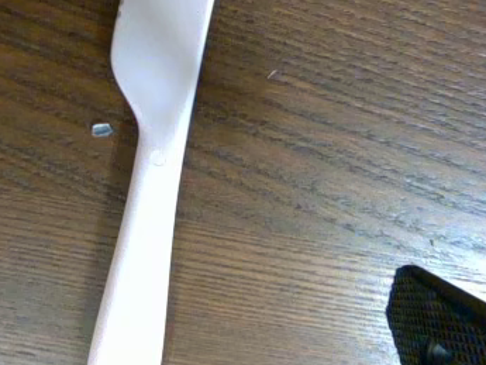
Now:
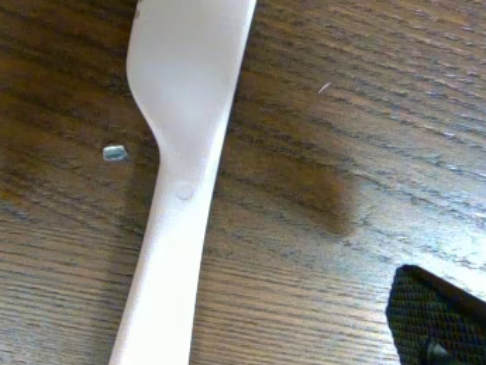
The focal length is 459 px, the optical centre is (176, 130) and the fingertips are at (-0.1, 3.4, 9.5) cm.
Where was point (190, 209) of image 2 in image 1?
[164, 177]
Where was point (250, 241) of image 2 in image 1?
[216, 205]
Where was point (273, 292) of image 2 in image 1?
[238, 250]
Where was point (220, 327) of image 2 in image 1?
[193, 283]
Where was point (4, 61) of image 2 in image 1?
[11, 54]
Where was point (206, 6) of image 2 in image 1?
[173, 9]
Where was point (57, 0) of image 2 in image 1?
[53, 4]
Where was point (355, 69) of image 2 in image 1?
[297, 58]
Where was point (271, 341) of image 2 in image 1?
[238, 295]
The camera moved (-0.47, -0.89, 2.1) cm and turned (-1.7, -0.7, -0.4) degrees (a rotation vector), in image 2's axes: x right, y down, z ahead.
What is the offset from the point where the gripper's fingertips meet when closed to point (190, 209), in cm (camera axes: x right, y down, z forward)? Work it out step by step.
Same point in image 1: (164, 177)
Lens distortion: small
Corrected for the turn = (164, 177) rotated by (1.7, 0.7, 0.4) degrees = (169, 163)
Disparity in y = 163 − 209 = -46 px
Pixels from centre = 163 − 130 = 33 px
Depth = (focal length × move down − pixels from centre × move ahead) ÷ disparity = (459 × (-0.89) − 33 × 2.1) ÷ (-46) = (-408.51 − 69.3) ÷ (-46) = -477.81 ÷ (-46) = 10.4 cm
Right of the camera = (x − centre x) × depth ÷ focal length = (190 − 176) × 10.4 ÷ 459 = 0.3 cm
Down from the camera = (y − centre y) × depth ÷ focal length = (209 − 130) × 10.4 ÷ 459 = 1.8 cm
From the fingertips = (right, down, depth) − fingertips = (0.3, 1.8, 10.4) − (-0.1, 3.4, 9.5) = (0.4, -1.6, 0.9) cm
Would the fingertips close on that exact spot? maybe
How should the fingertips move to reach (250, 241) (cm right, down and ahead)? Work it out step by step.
Same point in image 1: (216, 205)
Lens distortion: small
Corrected for the turn = (216, 205) rotated by (1.7, 0.7, 0.4) degrees = (221, 191)
Disparity in y = 191 − 241 = -50 px
Pixels from centre = 191 − 130 = 61 px
Depth = (focal length × move down − pixels from centre × move ahead) ÷ disparity = (459 × (-0.89) − 61 × 2.1) ÷ (-50) = (-408.51 − 128.1) ÷ (-50) = -536.61 ÷ (-50) = 10.7 cm
Right of the camera = (x − centre x) × depth ÷ focal length = (250 − 176) × 10.7 ÷ 459 = 1.7 cm
Down from the camera = (y − centre y) × depth ÷ focal length = (241 − 130) × 10.7 ÷ 459 = 2.6 cm
From the fingertips = (right, down, depth) − fingertips = (1.7, 2.6, 10.7) − (-0.1, 3.4, 9.5) = (1.8, -0.8, 1.2) cm
Would the fingertips close on that exact spot? maybe
